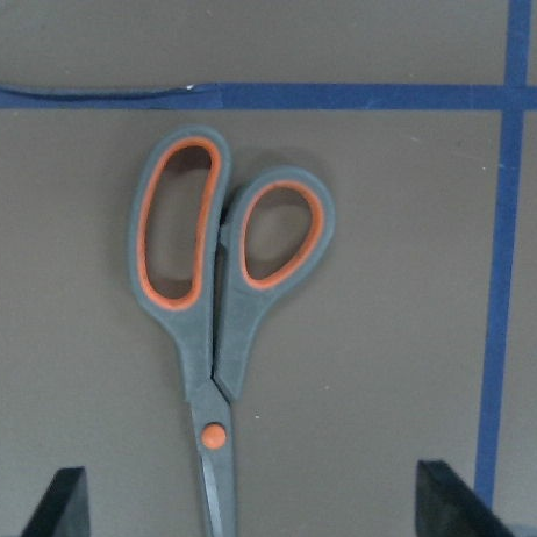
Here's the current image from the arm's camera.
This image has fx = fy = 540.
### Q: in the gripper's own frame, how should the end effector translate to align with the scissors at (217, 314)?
Left by 1 centimetre; up by 4 centimetres

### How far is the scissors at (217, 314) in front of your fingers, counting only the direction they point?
Approximately 6 centimetres

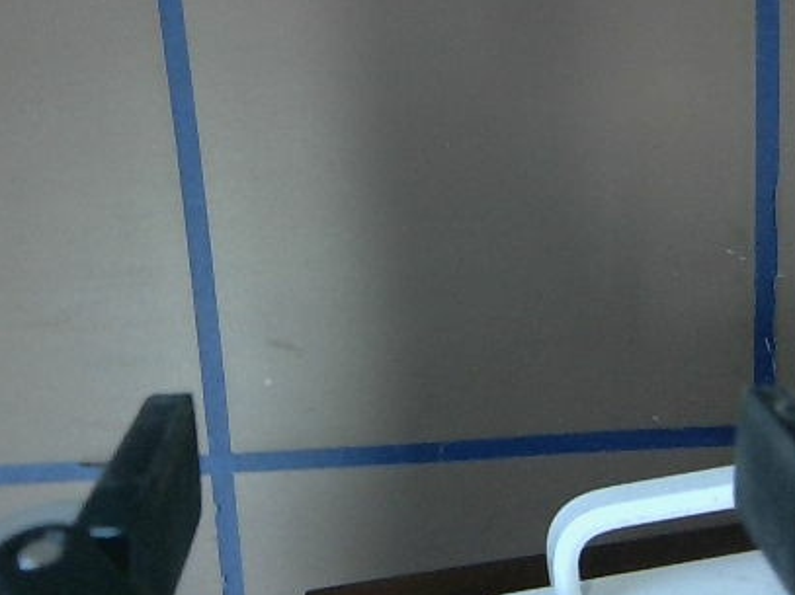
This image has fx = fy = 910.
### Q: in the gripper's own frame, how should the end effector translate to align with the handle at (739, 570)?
Right by 9 centimetres; down by 10 centimetres

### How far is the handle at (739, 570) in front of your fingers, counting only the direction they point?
Approximately 9 centimetres

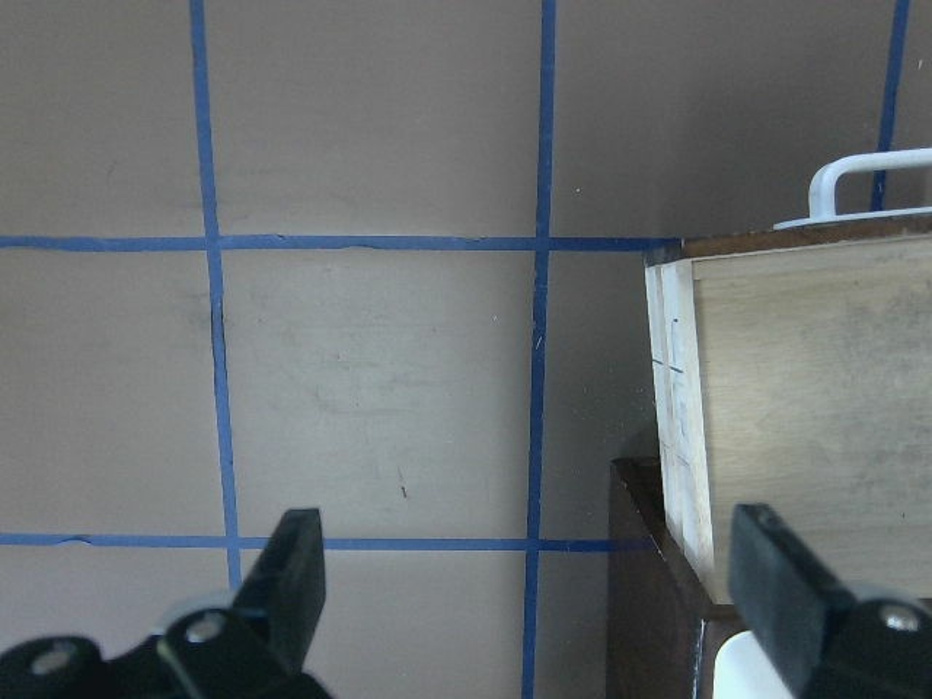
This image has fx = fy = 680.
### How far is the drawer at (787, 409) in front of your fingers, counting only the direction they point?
Approximately 23 centimetres

